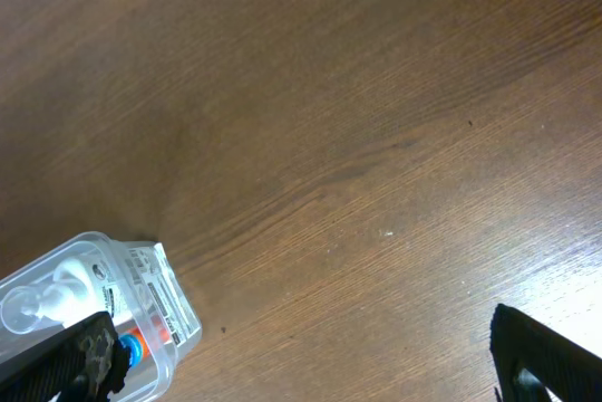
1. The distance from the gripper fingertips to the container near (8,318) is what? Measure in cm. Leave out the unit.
22.6
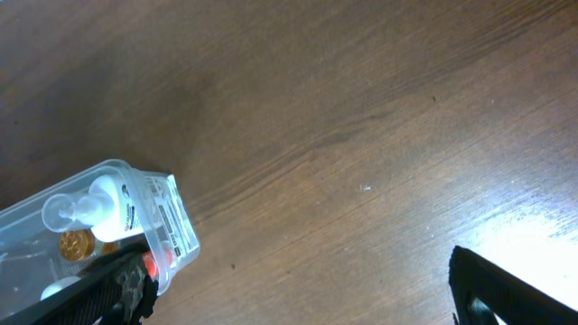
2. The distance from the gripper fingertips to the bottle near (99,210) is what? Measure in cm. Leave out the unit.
22.9
